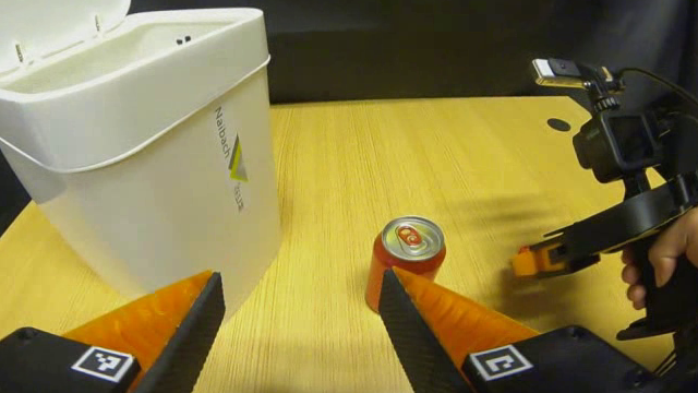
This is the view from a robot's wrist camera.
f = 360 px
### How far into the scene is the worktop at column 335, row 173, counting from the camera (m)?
It's 0.507 m away.

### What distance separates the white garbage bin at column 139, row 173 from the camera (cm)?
Maybe 15.5 cm.

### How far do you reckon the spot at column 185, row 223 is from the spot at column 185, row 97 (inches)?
Best guess: 3.6 in.

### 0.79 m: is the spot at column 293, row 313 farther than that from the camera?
No.

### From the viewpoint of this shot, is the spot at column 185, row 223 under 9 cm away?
No.

